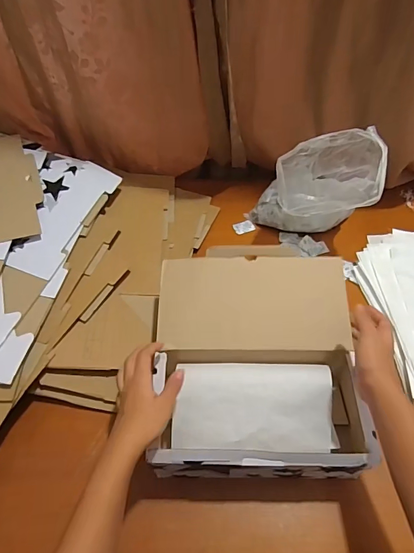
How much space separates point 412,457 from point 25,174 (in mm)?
745

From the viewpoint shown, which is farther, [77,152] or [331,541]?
[77,152]

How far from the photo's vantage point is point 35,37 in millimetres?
640

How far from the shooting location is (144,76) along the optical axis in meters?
0.701

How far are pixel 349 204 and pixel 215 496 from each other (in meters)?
0.456

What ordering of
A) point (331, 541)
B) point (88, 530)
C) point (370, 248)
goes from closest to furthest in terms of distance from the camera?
point (88, 530) < point (331, 541) < point (370, 248)

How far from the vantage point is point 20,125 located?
2.674 ft

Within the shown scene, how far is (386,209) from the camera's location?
83.9 centimetres

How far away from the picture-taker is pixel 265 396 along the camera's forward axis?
1.742 feet

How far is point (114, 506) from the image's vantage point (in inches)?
14.86

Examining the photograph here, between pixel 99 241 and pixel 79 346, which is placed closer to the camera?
pixel 79 346

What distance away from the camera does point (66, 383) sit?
61.6 cm

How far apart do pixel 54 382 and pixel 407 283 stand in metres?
0.627

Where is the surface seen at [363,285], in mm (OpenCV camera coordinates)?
(290, 16, 716)

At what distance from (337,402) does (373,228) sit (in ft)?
1.217

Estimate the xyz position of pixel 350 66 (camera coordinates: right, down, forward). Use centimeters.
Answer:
(23.9, -35.1, 64.7)

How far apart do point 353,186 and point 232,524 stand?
506mm

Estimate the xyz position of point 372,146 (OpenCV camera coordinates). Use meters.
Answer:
(0.240, -0.187, 0.560)

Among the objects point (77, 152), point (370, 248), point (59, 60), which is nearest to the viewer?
point (59, 60)

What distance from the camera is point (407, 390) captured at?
595 mm

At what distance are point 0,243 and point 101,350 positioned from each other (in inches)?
9.65

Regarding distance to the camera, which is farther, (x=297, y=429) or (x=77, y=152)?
(x=77, y=152)

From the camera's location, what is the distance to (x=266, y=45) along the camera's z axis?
0.639 m
